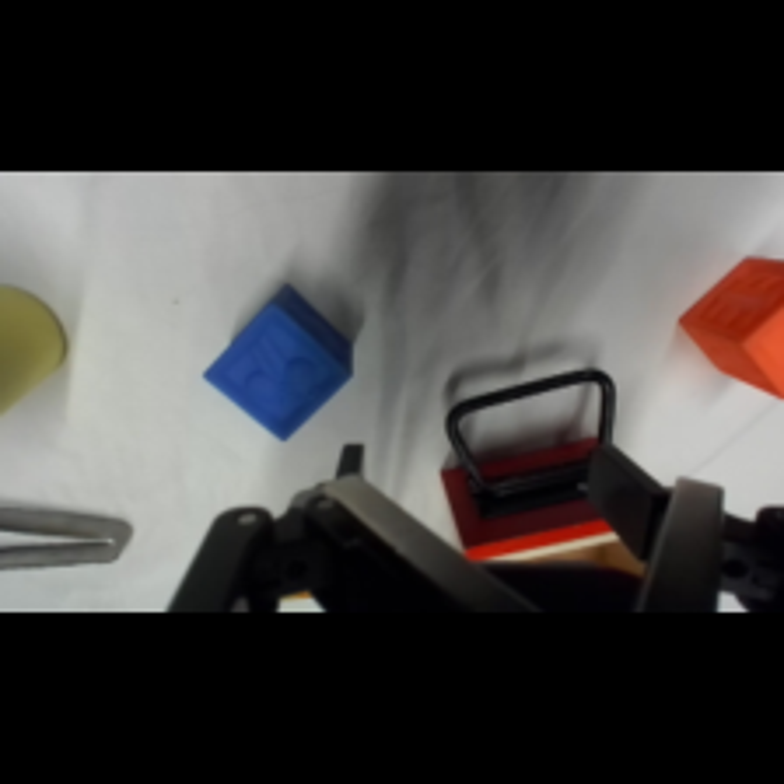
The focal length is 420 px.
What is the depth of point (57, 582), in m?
0.33
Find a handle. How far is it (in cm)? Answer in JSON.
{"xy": [530, 421], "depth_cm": 30.2}
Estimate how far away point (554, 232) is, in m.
0.26
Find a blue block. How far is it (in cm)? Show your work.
Location: (281, 365)
Edge pixels: (246, 328), (323, 405)
Size in the image = sqrt((323 - 246)^2 + (405 - 328)^2) = 109 px
Actual size: about 5.6 cm
Distance from the camera = focal length * actual size / size in the image = 420 * 5.6 / 109 = 21.6 cm
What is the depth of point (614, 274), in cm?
26.9
